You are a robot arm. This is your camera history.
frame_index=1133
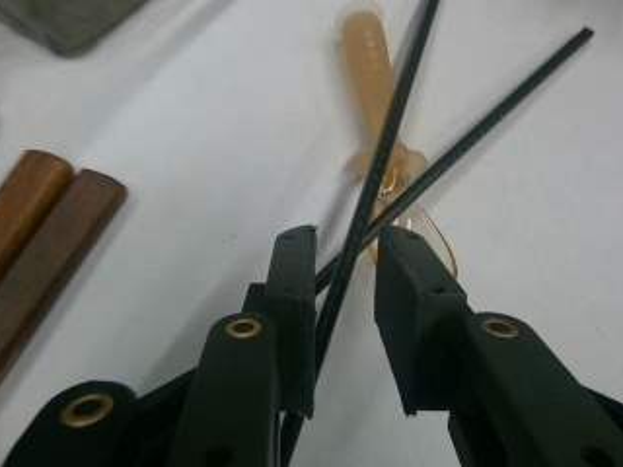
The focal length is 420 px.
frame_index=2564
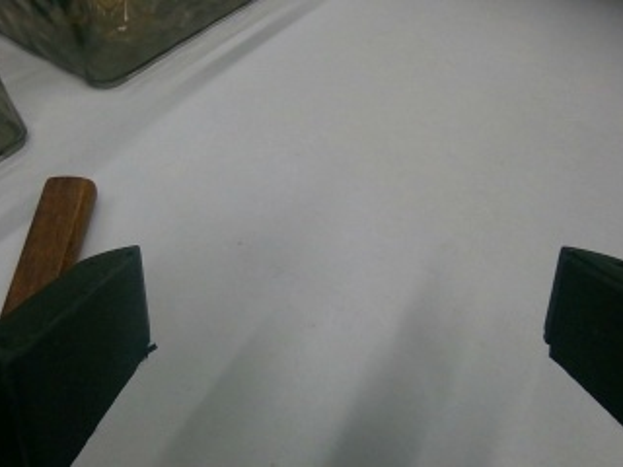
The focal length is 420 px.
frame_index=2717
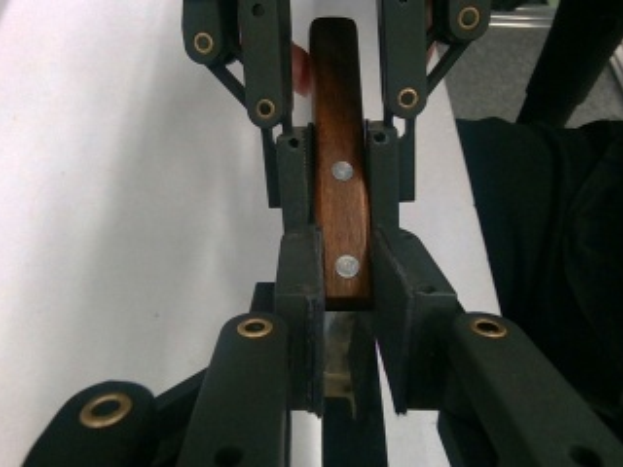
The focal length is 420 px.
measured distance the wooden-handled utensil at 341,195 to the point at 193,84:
142mm.
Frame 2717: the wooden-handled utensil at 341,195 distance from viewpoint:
99mm.
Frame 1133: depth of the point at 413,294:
77mm.
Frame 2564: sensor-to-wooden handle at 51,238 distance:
132mm.
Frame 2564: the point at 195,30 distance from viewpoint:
217mm.
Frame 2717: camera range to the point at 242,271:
167mm.
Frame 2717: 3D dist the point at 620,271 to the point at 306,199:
230mm.
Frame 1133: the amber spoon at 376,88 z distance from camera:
166mm.
